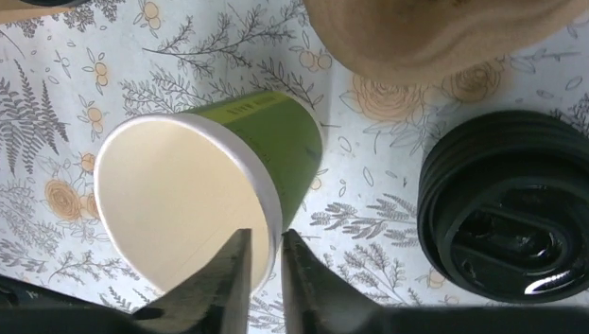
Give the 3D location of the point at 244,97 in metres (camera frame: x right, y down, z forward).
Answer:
(-0.027, -0.036, 0.216)

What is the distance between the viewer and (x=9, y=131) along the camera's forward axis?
33.3 centimetres

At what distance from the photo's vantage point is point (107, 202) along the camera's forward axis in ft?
0.576

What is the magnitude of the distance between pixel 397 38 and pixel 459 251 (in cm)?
10.1

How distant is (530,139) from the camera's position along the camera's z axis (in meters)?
0.182

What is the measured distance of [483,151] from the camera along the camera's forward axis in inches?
7.33

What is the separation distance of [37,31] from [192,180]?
190mm

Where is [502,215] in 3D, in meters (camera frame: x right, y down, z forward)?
(0.090, 0.021, 0.182)

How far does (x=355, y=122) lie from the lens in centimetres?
24.4

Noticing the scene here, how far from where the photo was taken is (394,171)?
0.813 ft

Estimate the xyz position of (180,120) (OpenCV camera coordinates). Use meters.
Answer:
(-0.042, -0.017, 0.150)

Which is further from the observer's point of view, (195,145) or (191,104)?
(191,104)

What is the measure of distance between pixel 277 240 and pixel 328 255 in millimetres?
138

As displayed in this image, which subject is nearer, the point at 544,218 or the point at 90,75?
the point at 544,218

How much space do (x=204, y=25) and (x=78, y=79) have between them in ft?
0.374

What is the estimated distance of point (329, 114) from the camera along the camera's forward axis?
0.247 meters

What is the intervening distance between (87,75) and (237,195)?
0.531 ft

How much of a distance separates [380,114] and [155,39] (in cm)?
15.0

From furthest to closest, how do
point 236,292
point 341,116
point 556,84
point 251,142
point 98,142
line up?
point 98,142, point 341,116, point 556,84, point 251,142, point 236,292

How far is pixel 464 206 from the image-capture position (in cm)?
18.1

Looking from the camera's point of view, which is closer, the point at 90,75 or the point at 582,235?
the point at 582,235

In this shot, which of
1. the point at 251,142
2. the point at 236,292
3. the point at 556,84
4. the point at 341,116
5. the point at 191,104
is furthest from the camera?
the point at 191,104

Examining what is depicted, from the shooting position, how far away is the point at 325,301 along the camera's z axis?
80 millimetres
